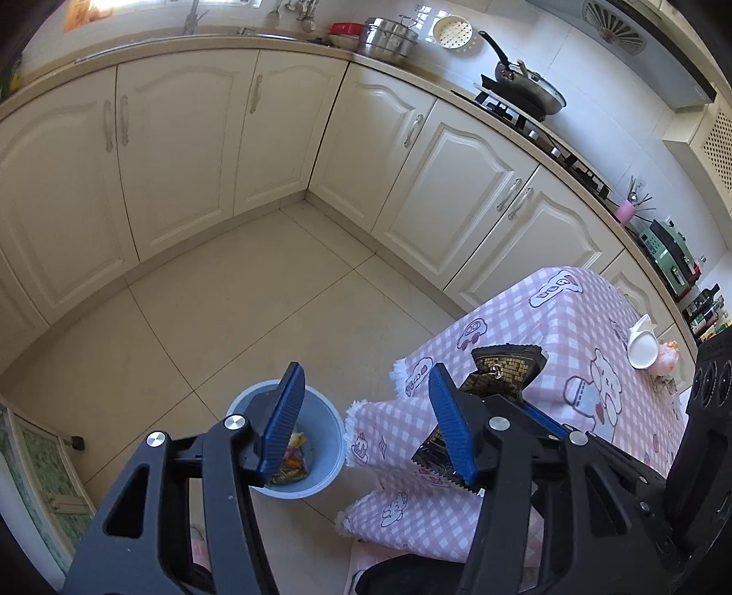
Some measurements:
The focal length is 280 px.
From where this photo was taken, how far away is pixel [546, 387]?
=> I'd estimate 19.5 cm.
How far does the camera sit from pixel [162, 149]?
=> Somewhere near 55.3 cm.
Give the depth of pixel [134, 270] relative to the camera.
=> I'd say 73.8 cm.
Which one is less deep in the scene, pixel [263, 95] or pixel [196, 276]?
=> Going with pixel [263, 95].
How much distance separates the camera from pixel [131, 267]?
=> Estimated at 71.3 cm.
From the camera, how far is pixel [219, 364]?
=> Looks like 75.8 cm.
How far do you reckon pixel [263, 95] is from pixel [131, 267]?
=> Straight line: 72.2 cm.
